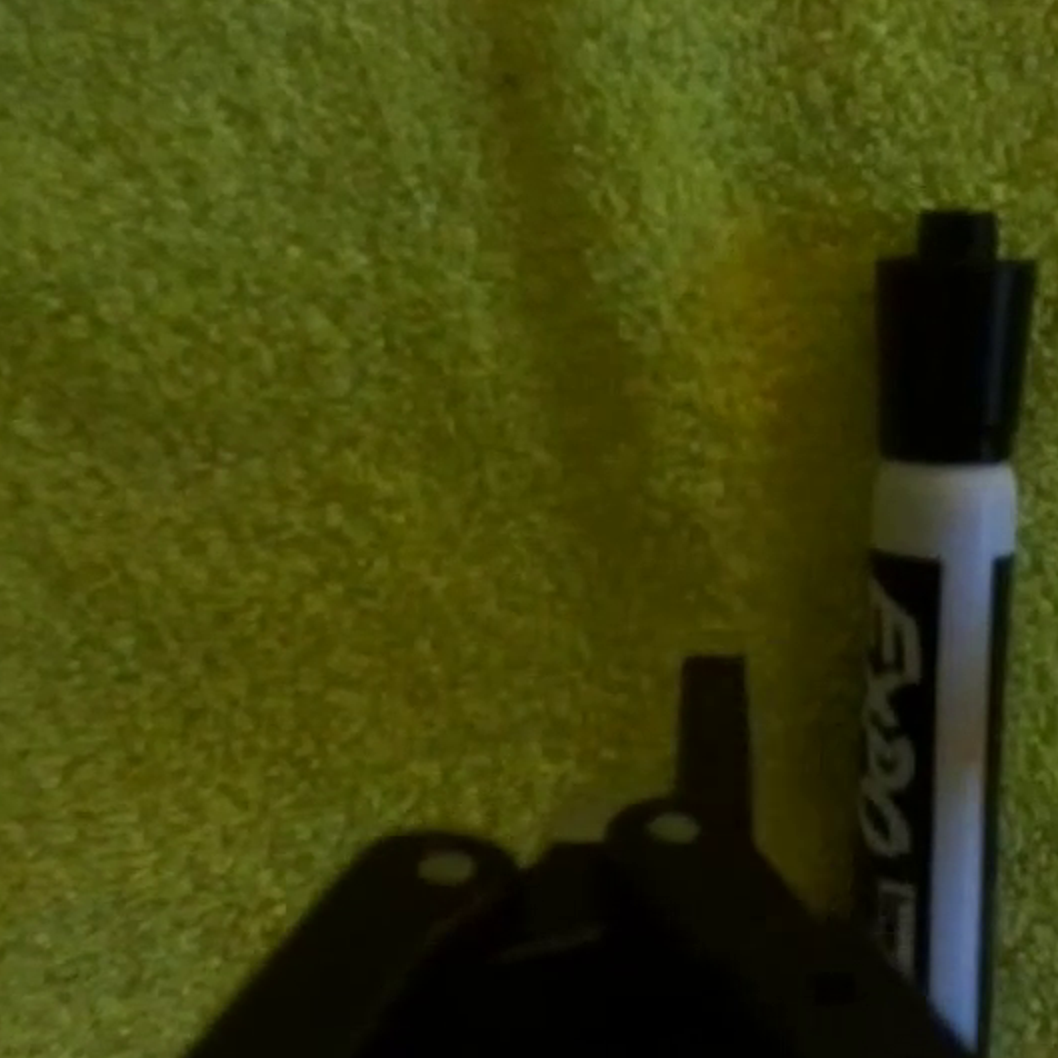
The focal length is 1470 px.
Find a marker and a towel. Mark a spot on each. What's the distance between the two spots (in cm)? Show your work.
Marker: at (949, 515), depth ≈ 16.9 cm
Towel: at (123, 415), depth ≈ 18.1 cm
Offset in the image plane ≈ 10.1 cm
Depth offset = 18.1 - 16.9 = 1.2 cm
Straight-line distance = √(offset in the image plane² + depth offset²) = √(10.1² + 1.2²) = 10.2 cm
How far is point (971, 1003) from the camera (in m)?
0.181
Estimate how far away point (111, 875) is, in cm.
19.3
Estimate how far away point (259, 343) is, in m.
0.179
